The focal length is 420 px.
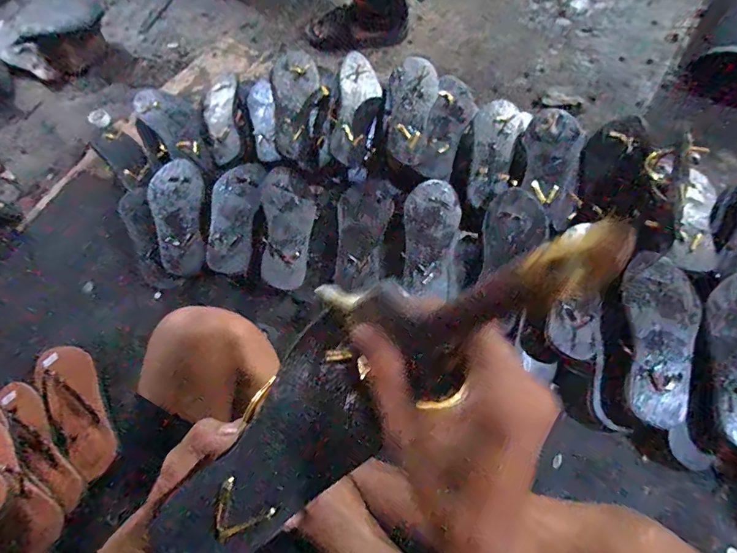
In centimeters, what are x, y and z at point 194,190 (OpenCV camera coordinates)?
(-31.8, -15.8, 76.7)

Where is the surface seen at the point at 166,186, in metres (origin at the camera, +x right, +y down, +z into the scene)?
(-0.366, -0.164, 0.758)

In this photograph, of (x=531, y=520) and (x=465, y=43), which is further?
(x=465, y=43)

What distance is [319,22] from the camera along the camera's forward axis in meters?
1.05

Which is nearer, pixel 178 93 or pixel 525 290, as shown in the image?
pixel 525 290

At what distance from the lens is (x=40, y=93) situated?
1.09 meters

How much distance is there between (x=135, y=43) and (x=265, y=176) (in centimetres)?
71.2

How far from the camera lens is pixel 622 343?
1.884 ft

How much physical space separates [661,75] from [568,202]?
0.50 m

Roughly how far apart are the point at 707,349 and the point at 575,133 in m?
0.40

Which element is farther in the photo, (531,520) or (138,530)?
(531,520)

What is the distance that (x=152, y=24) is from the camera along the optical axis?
115.6cm

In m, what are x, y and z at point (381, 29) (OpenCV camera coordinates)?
(0.033, -0.616, 1.047)

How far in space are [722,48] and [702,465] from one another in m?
0.94

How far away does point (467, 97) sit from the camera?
81.0 centimetres

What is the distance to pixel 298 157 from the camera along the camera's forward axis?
785 mm

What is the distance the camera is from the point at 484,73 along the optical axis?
0.97m

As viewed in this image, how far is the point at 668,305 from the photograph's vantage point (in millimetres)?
580

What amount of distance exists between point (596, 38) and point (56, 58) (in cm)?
136.6

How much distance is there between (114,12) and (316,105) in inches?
30.55

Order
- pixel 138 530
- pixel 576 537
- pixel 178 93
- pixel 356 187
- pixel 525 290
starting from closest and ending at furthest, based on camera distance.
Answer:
pixel 138 530, pixel 576 537, pixel 525 290, pixel 356 187, pixel 178 93

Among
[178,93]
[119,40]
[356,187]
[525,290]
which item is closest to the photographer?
[525,290]

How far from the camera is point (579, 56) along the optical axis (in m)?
0.98
